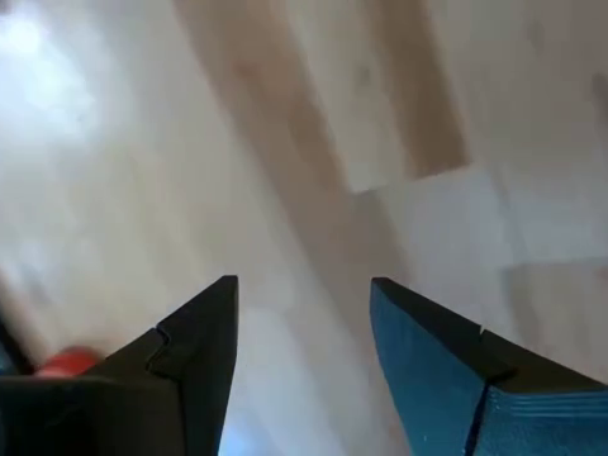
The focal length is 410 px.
Depth to pixel (297, 433), please.
A: 41.3 cm
B: 23.8 cm
C: 7.9 cm
D: 13.7 cm
B
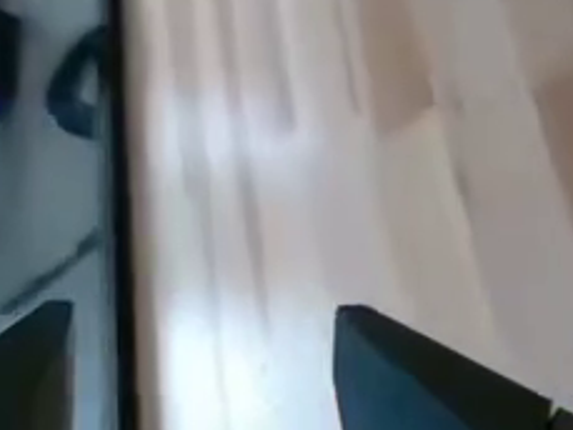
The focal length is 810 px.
Depth to pixel (409, 161), please.
A: 40.1 cm
B: 83.7 cm
C: 121.0 cm
D: 57.9 cm
A
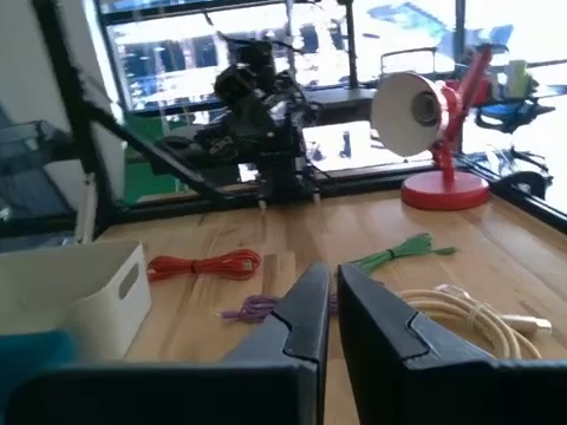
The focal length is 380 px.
Depth to pixel (51, 31), please.
A: 206.8 cm
B: 140.5 cm
C: 95.5 cm
D: 64.9 cm
D
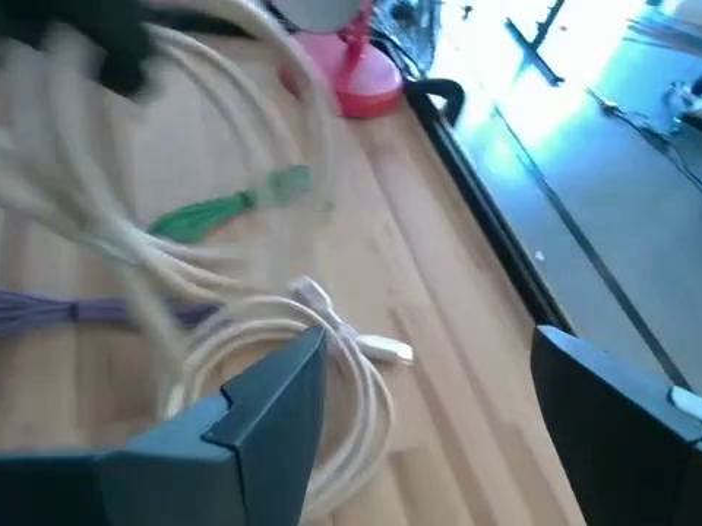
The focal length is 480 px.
Depth to pixel (527, 211), please.
A: 93.5 cm
B: 64.2 cm
C: 198.5 cm
D: 136.2 cm
C
